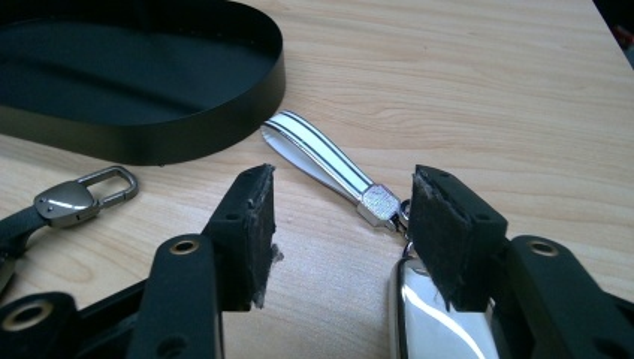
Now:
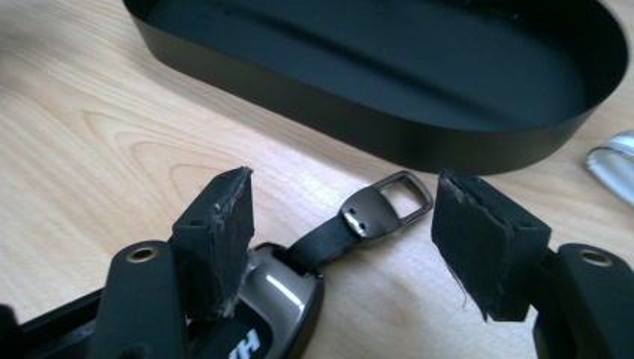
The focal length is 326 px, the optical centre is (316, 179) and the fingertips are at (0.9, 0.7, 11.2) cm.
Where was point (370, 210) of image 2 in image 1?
[64, 197]
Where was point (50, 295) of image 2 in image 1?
out of view
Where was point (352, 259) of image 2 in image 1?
[54, 239]
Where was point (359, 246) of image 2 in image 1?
[57, 227]
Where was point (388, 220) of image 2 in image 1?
[81, 202]
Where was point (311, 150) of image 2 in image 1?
[51, 165]
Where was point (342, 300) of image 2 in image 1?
[38, 272]
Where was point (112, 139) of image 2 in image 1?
out of view
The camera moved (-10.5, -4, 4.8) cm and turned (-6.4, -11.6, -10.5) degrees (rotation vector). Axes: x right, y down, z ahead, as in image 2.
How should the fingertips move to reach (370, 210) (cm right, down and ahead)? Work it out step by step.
In image 1: (64, 197)
Lens distortion: small
Without the rotation = (64, 197) rotated by (6.4, 11.6, 10.5) degrees = (159, 125)
Disparity in x = 159 − 370 = -211 px
Pixels from centre = 159 − 316 = -157 px
Depth = (focal length × move right − pixels from centre × move ahead) / disparity = (326 × (-10.5) − (-157) × 4.8) / (-211) = (-3423 − (-753.6)) / (-211) = -2669.4 / (-211) = 12.7 cm
Right of the camera = (x − centre x) × depth / focal length = (370 − 316) × 12.7 / 326 = 2.1 cm
Down from the camera = (y − centre y) × depth / focal length = (210 − 179) × 12.7 / 326 = 1.2 cm
Offset = (right, down, depth) − fingertips = (2.1, 1.2, 12.7) − (0.9, 0.7, 11.2) = (1.2, 0.5, 1.5) cm
Between the fingers? maybe
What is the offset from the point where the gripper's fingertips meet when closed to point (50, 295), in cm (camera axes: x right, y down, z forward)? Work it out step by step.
In image 1: out of view, so can't triangulate
Depth ≈ 12.7 cm
Right of the camera ≈ -10.5 cm
Down from the camera ≈ 4.6 cm
Offset = (right, down, depth) − fingertips = (-10.5, 4.6, 12.7) − (0.9, 0.7, 11.2) = (-11.4, 3.9, 1.5) cm
Between the fingers? no
